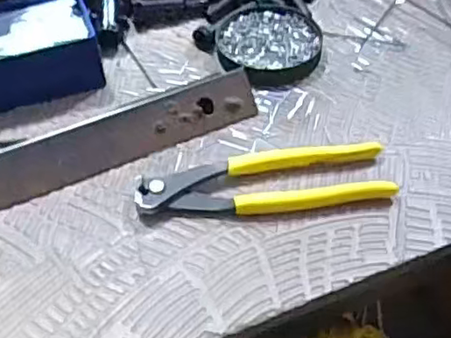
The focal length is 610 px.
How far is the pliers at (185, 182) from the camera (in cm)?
40.4
